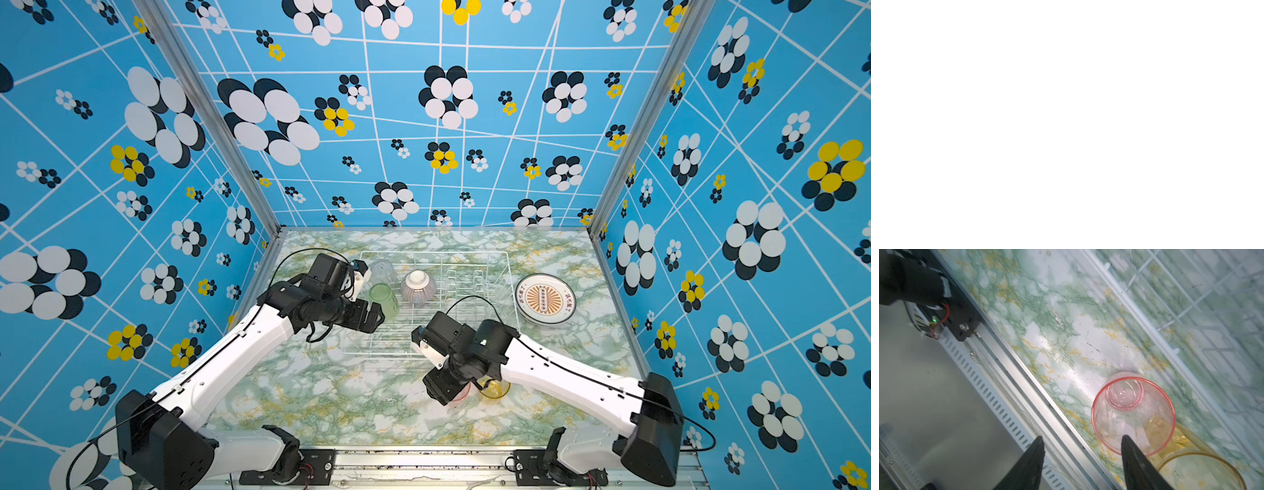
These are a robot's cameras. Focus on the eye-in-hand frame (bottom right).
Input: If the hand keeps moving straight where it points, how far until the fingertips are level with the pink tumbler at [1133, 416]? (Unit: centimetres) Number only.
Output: 10.7
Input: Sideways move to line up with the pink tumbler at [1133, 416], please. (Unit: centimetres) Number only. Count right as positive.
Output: 8.8
